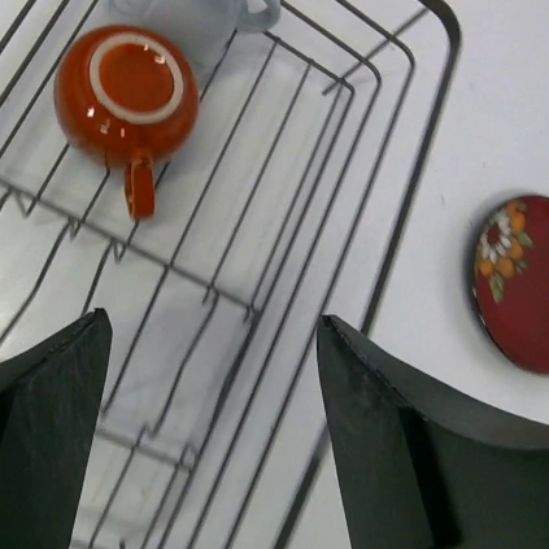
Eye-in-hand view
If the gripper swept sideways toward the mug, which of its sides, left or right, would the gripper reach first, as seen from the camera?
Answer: right
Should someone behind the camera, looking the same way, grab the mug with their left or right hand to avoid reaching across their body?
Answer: left
